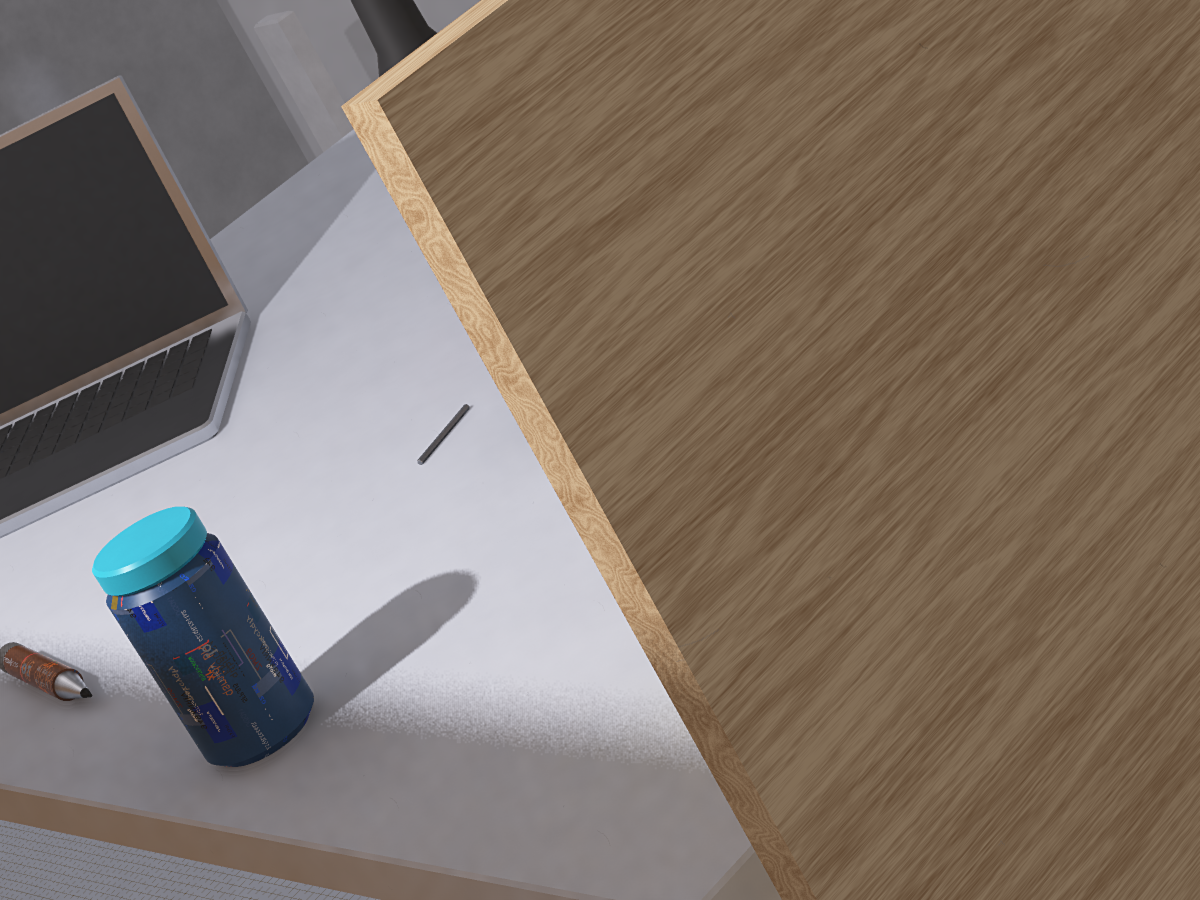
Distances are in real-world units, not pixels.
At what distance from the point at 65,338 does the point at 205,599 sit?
748 millimetres

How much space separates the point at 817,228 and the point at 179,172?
10.500 ft

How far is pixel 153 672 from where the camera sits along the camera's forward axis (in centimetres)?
137.9

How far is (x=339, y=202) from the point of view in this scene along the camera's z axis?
2.227m

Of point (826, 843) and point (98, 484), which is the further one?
point (98, 484)

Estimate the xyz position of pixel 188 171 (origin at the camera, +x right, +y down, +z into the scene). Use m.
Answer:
(-0.608, -0.412, 4.108)

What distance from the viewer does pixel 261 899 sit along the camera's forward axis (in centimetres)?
303.5

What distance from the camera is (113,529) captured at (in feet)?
5.907

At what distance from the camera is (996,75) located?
1052 millimetres

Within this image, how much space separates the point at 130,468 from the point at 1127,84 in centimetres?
94.5

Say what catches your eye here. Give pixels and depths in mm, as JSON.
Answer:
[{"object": "marker", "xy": [42, 672], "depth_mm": 1588}]

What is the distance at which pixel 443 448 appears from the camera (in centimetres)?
164.8

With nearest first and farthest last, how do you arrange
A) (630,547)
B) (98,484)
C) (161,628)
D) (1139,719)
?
1. (630,547)
2. (1139,719)
3. (161,628)
4. (98,484)

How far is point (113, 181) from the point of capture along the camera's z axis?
2.023 m

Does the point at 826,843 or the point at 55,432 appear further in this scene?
the point at 55,432

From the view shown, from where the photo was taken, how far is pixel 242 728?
1.380 metres

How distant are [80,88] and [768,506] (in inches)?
124.76

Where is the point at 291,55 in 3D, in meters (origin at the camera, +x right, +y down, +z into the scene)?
(-0.421, -0.538, 3.790)
